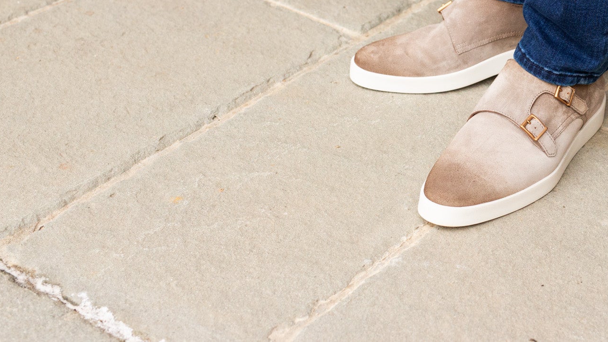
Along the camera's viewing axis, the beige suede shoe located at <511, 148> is 156.7 centimeters out.
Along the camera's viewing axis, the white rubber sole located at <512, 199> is 154.3 centimeters out.
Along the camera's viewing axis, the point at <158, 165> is 160.4 centimeters out.
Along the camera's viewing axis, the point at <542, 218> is 154.5 centimeters out.
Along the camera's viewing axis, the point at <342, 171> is 160.1 centimeters out.
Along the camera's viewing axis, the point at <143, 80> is 174.2 centimeters out.
